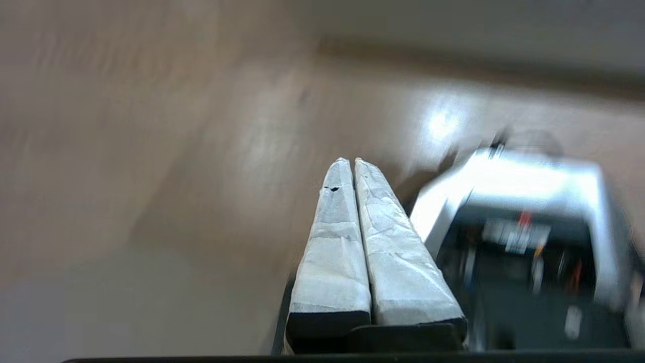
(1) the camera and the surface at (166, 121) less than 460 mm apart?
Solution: No
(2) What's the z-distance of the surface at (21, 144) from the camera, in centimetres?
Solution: 112.0 cm.
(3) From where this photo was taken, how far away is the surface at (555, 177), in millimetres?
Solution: Somewhere near 664 mm.
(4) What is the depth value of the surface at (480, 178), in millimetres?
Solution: That's 682 mm.
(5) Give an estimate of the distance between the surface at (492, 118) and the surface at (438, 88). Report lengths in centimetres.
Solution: 16.9 cm or so.
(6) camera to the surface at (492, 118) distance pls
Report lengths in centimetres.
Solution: I'd estimate 91.4 cm.
